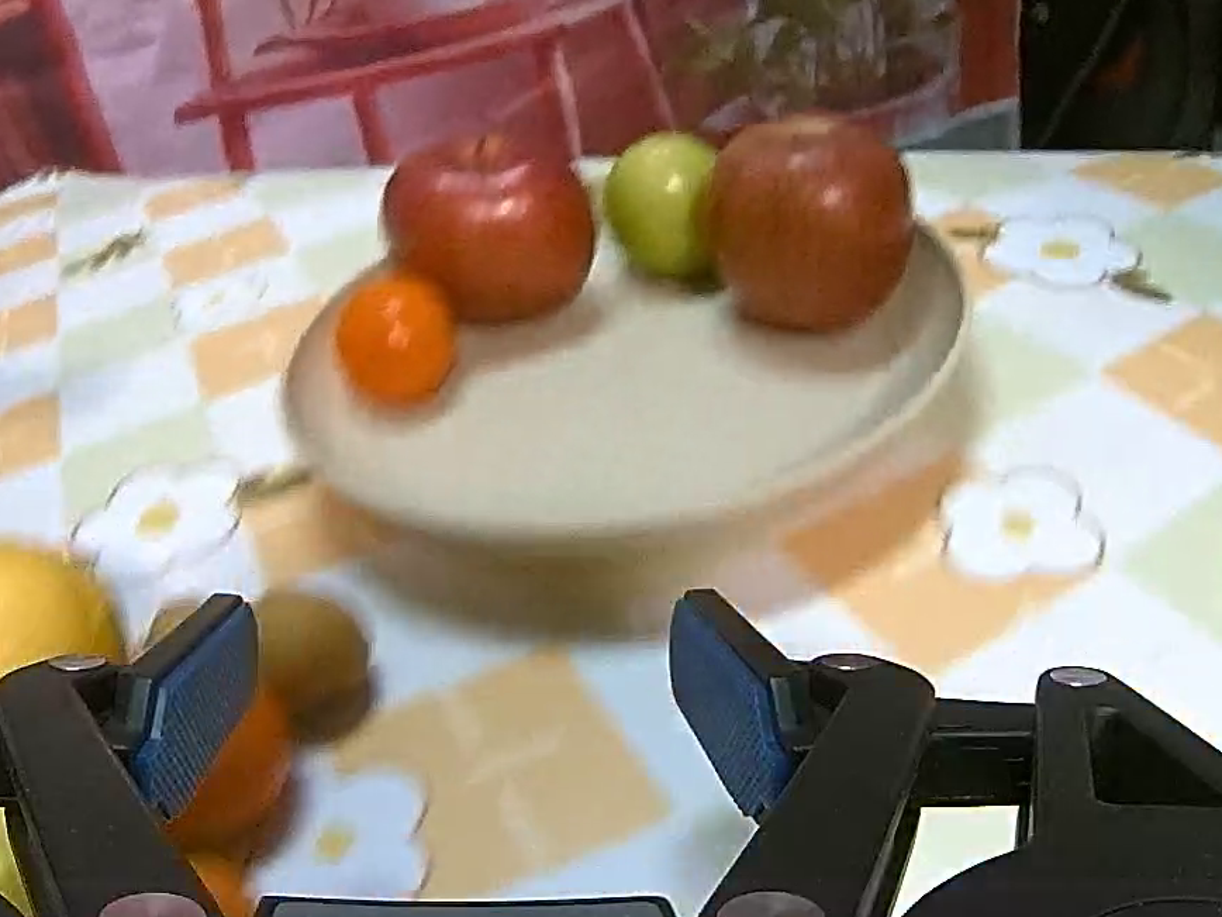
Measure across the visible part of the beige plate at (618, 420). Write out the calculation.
Actual size ~ 17.3 cm
Opposite edges: (297, 450), (964, 337)
Size in the image = sqrt((964 - 297)**2 + (450 - 337)**2) = 677 px
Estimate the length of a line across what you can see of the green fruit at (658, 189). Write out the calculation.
Actual size ~ 4.6 cm
Opposite edges: (654, 275), (662, 133)
Size in the image = sqrt((662 - 654)**2 + (275 - 133)**2) = 142 px
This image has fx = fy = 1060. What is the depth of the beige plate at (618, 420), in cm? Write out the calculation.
Depth = focal length * actual size / size in the image = 1060 * 17.3 / 677 = 27.1 cm
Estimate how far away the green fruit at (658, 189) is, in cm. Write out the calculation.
Depth = focal length * actual size / size in the image = 1060 * 4.6 / 142 = 34.3 cm
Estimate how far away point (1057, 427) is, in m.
0.24
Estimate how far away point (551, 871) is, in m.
0.17
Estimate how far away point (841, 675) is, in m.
0.10
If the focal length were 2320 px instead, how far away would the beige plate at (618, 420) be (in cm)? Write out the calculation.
Depth = focal length * actual size / size in the image = 2320 * 17.3 / 677 = 59.3 cm
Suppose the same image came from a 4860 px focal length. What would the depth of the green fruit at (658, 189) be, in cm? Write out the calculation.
Depth = focal length * actual size / size in the image = 4860 * 4.6 / 142 = 157.4 cm
